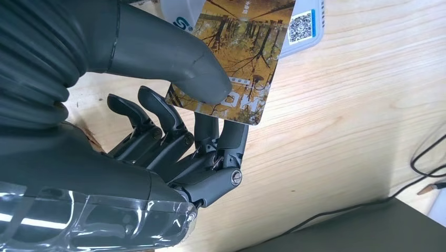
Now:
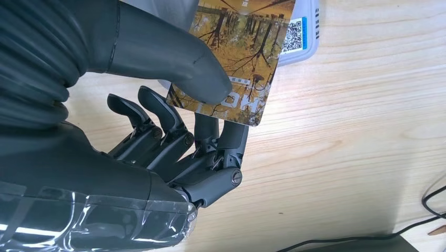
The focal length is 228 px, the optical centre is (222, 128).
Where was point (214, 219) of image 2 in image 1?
[235, 204]
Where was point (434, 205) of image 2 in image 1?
[420, 166]
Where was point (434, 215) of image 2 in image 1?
[422, 175]
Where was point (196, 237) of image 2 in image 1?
[218, 224]
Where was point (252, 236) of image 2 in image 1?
[269, 216]
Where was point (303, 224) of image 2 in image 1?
[313, 198]
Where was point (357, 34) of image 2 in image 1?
[350, 21]
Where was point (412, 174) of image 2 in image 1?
[401, 140]
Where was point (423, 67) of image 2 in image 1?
[404, 45]
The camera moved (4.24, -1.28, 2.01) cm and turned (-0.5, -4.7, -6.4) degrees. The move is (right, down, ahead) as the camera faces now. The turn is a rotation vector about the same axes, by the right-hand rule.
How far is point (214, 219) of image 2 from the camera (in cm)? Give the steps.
Same point in image 1: (235, 204)
Lens distortion: small
Corrected for the turn = (235, 204) rotated by (0.5, 4.7, 6.4) degrees = (245, 204)
Disparity in x = 245 - 214 = 31 px
Pixels from centre = 245 - 222 = 23 px
Depth = (focal length * move right - pixels from centre * move ahead) / disparity = (228 * 4.24 - 23 * 2.01) / 31 = (966.72 - 46.23) / 31 = 920.49 / 31 = 29.7 cm
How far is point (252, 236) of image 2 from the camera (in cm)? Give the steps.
Same point in image 1: (269, 216)
Lens distortion: small
Corrected for the turn = (269, 216) rotated by (0.5, 4.7, 6.4) degrees = (278, 221)
Disparity in x = 278 - 252 = 26 px
Pixels from centre = 278 - 222 = 56 px
Depth = (focal length * move right - pixels from centre * move ahead) / disparity = (228 * 4.24 - 56 * 2.01) / 26 = (966.72 - 112.56) / 26 = 854.16 / 26 = 32.9 cm
